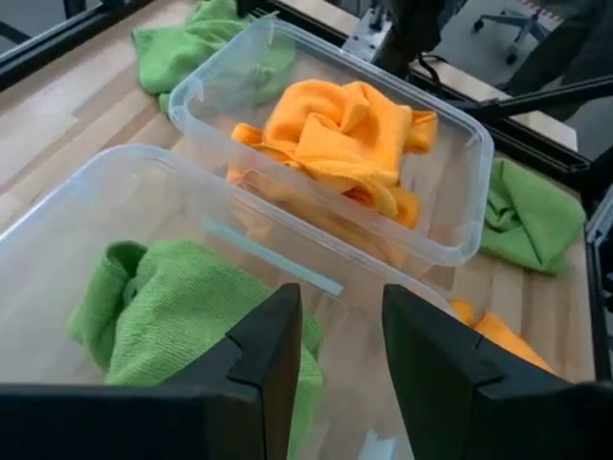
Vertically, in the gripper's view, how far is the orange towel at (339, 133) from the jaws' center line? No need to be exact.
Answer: You need 17 mm up.
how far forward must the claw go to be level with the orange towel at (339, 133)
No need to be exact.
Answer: It's 247 mm.
